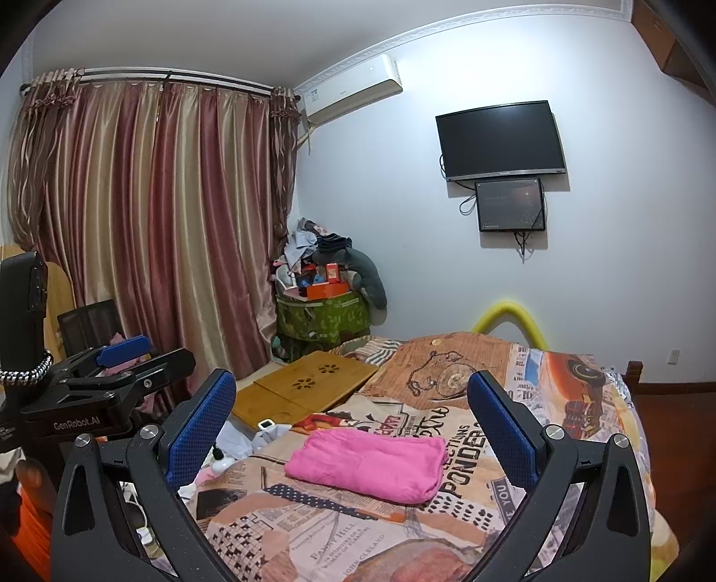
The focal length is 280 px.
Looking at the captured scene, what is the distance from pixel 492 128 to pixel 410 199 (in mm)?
726

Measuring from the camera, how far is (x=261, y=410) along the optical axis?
79.8 cm

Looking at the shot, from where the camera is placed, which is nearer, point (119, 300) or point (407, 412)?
point (407, 412)

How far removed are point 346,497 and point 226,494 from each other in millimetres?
207

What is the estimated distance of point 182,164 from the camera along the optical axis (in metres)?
1.47

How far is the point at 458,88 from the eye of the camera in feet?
4.23

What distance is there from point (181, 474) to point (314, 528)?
33.5 cm

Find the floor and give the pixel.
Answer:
(671, 440)

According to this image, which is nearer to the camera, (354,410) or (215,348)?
(354,410)

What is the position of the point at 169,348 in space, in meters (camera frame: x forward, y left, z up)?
(1.459, 1.128, -0.321)

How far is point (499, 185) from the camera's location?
1.27 m

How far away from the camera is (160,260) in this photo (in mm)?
1436

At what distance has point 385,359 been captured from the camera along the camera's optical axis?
1.16 meters

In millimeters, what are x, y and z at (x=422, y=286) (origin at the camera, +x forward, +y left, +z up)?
(1800, -486, 71)

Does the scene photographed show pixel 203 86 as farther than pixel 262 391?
Yes

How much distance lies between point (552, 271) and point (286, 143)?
7.266ft

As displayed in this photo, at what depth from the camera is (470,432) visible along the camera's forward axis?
482 millimetres

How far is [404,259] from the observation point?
1.84m
